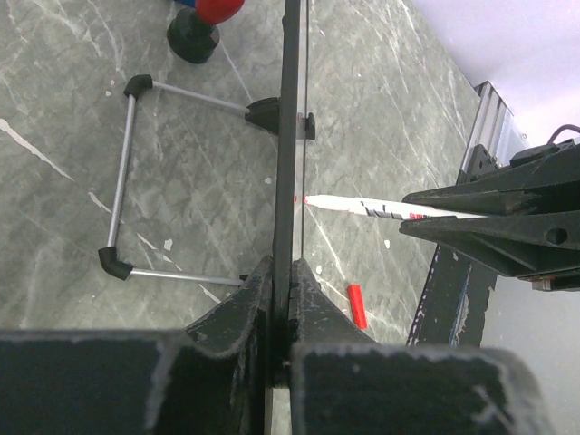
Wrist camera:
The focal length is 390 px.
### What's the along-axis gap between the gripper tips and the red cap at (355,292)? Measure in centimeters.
10.4 centimeters

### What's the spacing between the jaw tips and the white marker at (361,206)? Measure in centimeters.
8.8 centimeters

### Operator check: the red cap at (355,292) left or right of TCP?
right

